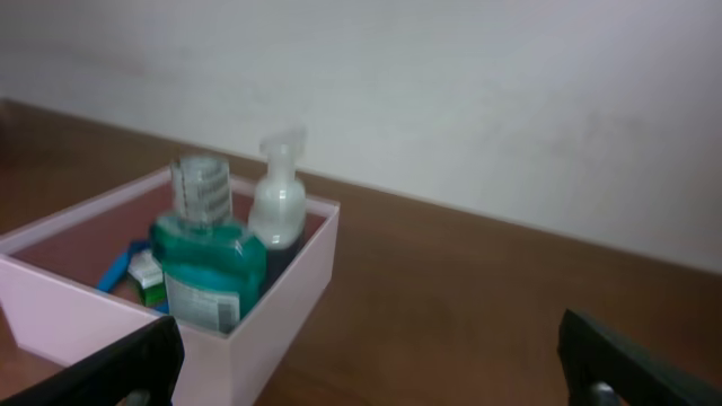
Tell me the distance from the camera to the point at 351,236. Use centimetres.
Depth: 50.0 cm.
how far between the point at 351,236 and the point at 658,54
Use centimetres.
I'd say 45.9 cm.
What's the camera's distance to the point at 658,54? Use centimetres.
Around 46.3 cm.
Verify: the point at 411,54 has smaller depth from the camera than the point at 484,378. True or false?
False.
